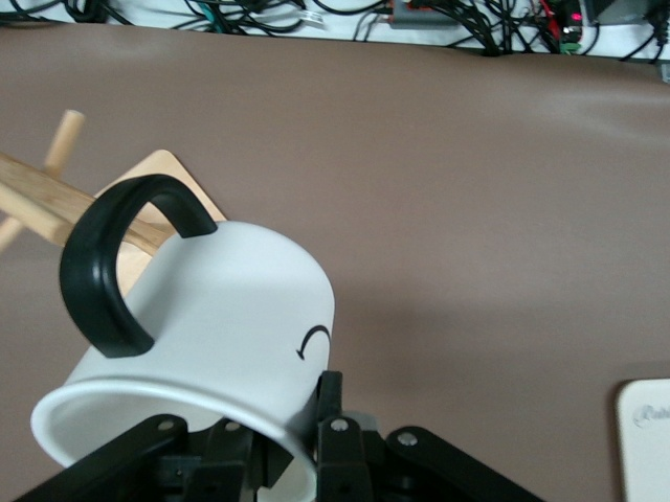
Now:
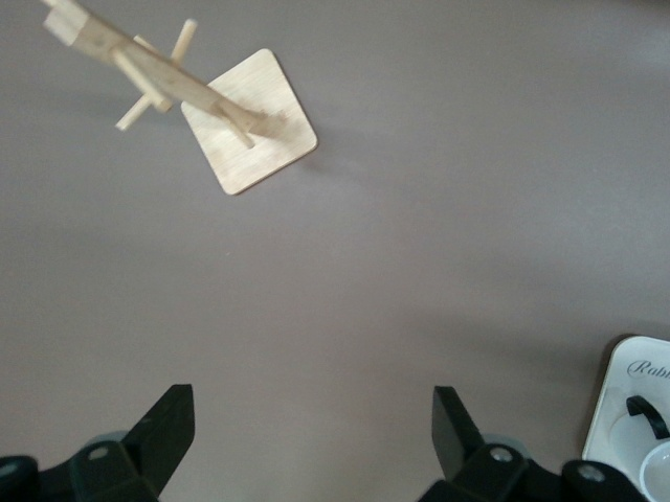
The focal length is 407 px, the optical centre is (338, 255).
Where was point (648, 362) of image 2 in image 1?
[649, 406]
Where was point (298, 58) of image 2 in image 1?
[205, 155]
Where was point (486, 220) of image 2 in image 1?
[454, 295]
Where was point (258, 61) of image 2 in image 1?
[155, 164]
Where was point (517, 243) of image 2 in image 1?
[492, 313]
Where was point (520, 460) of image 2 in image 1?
on the gripper
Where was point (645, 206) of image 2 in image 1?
[593, 249]
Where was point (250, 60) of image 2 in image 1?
[146, 163]
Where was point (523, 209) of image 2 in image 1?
[488, 276]
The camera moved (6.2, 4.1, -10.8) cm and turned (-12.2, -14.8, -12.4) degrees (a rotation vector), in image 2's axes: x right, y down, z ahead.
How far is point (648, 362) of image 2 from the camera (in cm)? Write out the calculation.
Same point in image 1: (649, 406)
Lens distortion: small
Corrected for the turn = (649, 406) rotated by (12.2, 14.8, 12.4) degrees = (778, 424)
Parallax in x = 778 - 648 = 130 px
Pixels from centre = 778 - 338 = 440 px
Depth = (focal length · move right - pixels from centre · move ahead) / parallax = (407 · 6.2 - 440 · (-10.8)) / 130 = (2523.4 - (-4752)) / 130 = 7275.4 / 130 = 56.0 cm
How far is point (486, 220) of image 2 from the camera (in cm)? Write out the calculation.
Same point in image 1: (454, 295)
Lens distortion: small
Corrected for the turn = (454, 295) rotated by (12.2, 14.8, 12.4) degrees = (575, 247)
Parallax in x = 575 - 486 = 89 px
Pixels from centre = 575 - 338 = 237 px
Depth = (focal length · move right - pixels from centre · move ahead) / parallax = (407 · 6.2 - 237 · (-10.8)) / 89 = (2523.4 - (-2559.6)) / 89 = 5083 / 89 = 57.1 cm
